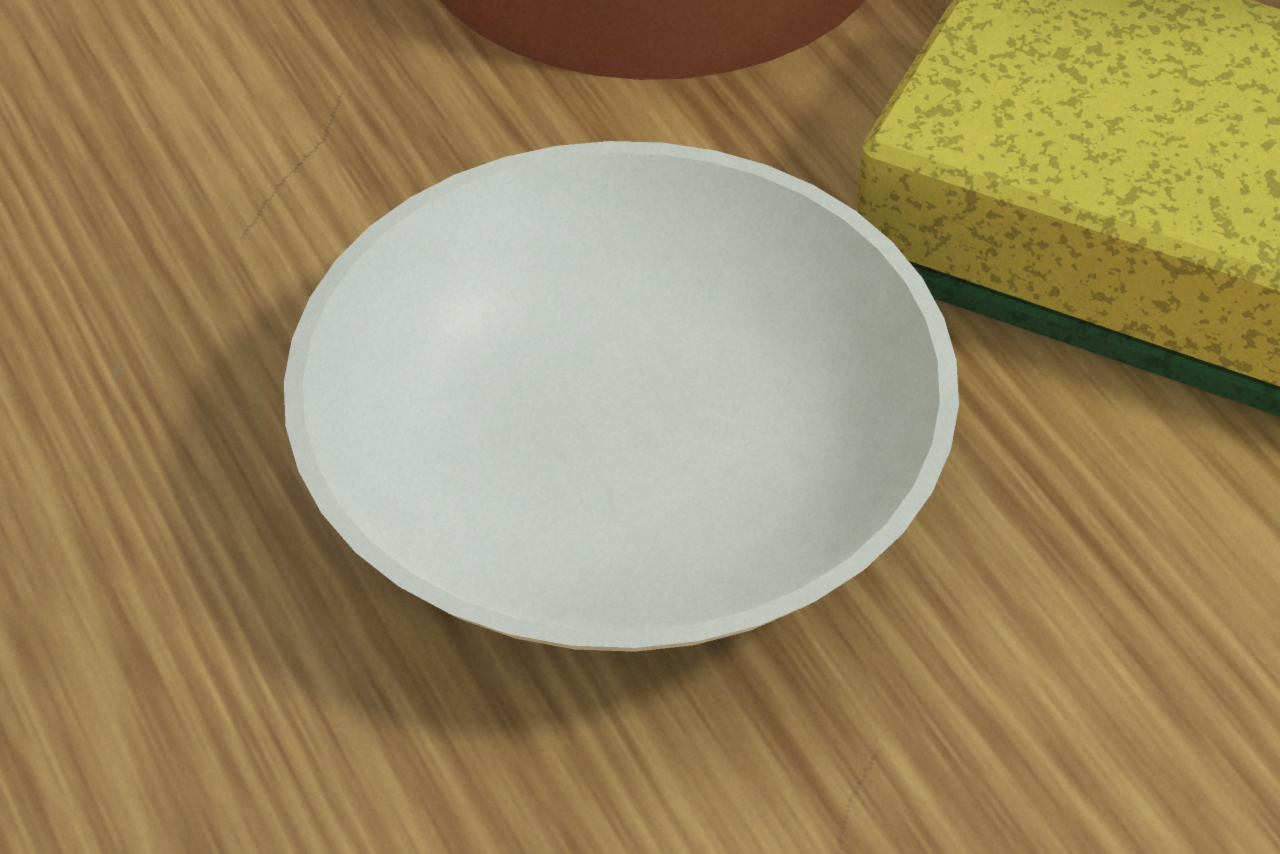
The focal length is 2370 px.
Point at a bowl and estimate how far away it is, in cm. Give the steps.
Position in the image: (621, 395)
Edges: (284, 386), (958, 406)
Size in pixels = sqrt((958 - 284)^2 + (406 - 386)^2) = 674 px
Physical size ≈ 10.6 cm
Distance = focal length * physical size / size in pixels = 2370 * 10.6 / 674 = 37.3 cm
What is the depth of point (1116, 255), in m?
0.39
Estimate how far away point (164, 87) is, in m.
0.46
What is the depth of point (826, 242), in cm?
40.0
